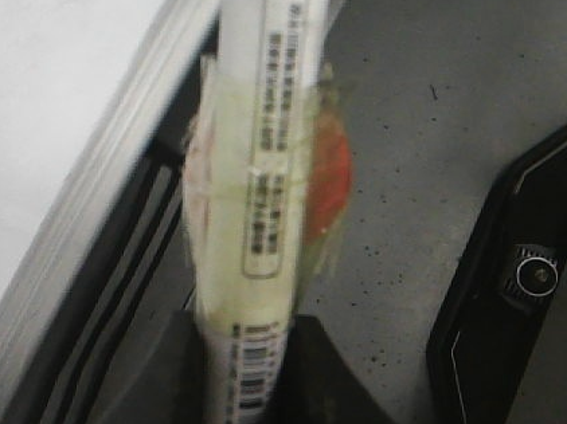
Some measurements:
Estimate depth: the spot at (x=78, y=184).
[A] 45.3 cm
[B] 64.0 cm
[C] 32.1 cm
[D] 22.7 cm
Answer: D
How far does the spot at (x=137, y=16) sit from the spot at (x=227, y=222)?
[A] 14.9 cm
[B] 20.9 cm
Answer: A
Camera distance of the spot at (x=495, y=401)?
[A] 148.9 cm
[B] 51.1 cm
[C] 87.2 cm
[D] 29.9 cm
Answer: C
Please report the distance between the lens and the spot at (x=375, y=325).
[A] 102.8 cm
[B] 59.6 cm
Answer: A
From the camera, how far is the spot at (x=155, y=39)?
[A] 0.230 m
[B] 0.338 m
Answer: A
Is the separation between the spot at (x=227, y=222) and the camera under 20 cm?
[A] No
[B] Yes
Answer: B
